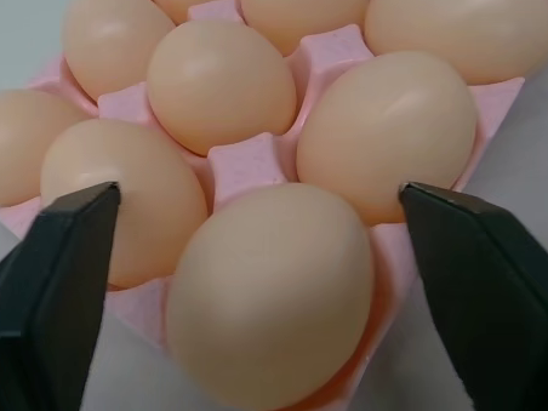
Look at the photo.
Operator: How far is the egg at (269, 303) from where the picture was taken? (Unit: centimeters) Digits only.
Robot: 8.3
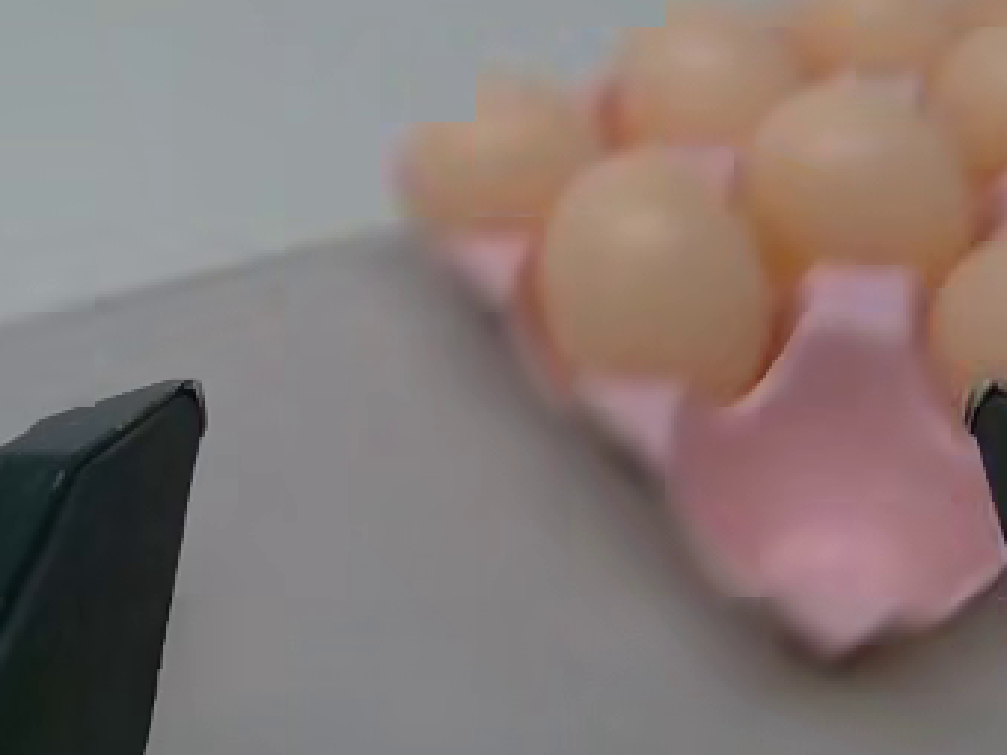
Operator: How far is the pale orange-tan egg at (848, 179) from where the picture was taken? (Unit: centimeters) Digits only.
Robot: 20.1
